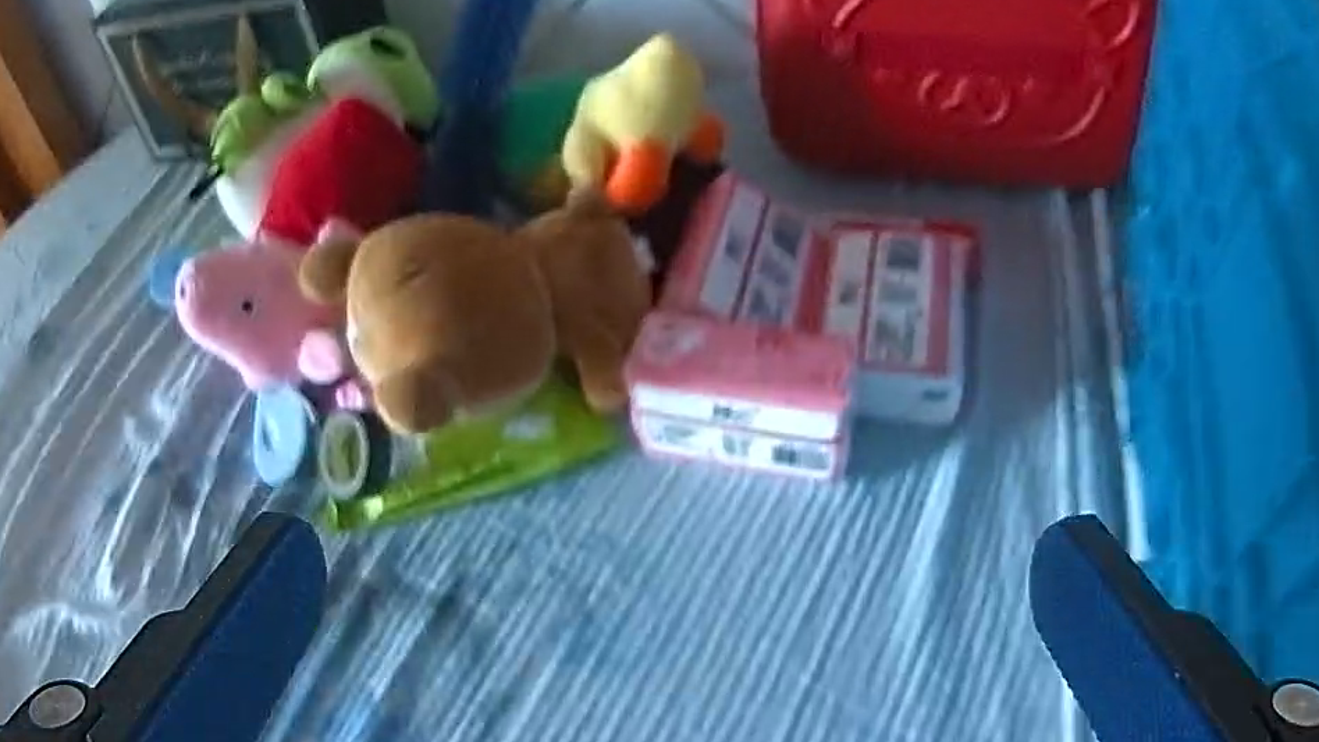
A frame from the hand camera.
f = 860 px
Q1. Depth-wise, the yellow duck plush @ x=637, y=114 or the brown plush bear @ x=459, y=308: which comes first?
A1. the brown plush bear

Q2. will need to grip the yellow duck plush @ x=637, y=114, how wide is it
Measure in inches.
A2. 4.1 inches

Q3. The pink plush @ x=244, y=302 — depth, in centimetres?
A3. 46.9 centimetres

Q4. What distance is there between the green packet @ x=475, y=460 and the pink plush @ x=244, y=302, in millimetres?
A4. 169 millimetres

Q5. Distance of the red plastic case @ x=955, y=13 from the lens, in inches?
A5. 20.6 inches

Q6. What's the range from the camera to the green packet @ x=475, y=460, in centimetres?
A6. 47.4 centimetres

